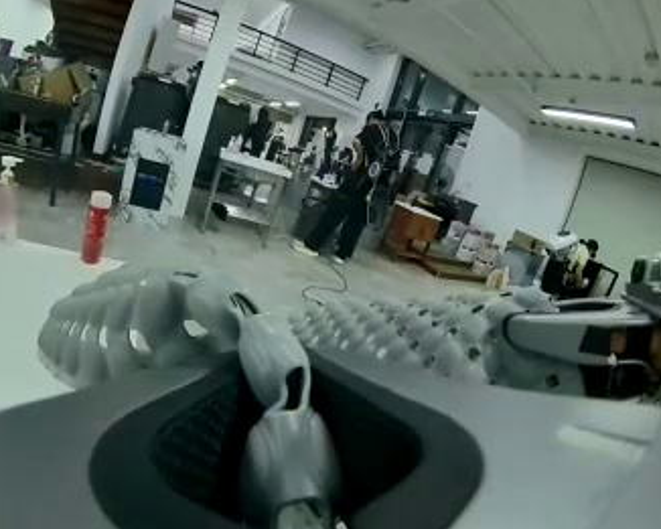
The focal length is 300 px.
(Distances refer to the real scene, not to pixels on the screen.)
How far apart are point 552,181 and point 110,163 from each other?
624.4cm

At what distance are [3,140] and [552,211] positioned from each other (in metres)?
7.222

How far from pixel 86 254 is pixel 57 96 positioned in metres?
2.317

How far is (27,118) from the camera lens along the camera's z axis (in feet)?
5.322

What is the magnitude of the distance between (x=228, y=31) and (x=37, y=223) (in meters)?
2.342

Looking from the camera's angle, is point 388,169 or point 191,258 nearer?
point 191,258

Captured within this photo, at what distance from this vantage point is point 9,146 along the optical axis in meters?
1.562

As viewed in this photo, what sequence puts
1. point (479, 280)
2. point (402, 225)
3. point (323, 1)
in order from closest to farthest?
point (323, 1), point (402, 225), point (479, 280)

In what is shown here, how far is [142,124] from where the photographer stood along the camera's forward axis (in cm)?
237.6

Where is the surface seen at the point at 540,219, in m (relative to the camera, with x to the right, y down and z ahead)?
(3.555, -0.616, 4.799)

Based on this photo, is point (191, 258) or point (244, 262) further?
point (244, 262)

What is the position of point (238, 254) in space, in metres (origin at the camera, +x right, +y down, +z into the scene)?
(-0.800, -0.075, 2.598)

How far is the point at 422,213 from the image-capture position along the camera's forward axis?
4.139 meters

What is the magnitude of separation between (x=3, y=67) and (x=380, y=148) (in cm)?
366.1

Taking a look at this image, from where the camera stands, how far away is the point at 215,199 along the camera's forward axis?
9.537 feet

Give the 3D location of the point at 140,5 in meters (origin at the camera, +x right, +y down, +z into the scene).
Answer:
(-1.745, -2.435, 1.885)

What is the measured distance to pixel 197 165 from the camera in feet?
9.193

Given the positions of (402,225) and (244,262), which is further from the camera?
(402,225)

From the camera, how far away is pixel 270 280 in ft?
7.877

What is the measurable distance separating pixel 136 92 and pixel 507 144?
5701 millimetres

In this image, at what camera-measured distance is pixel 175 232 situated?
2.460 m

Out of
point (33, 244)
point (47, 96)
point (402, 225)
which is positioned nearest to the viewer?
point (33, 244)

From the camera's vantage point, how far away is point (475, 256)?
17.033 ft
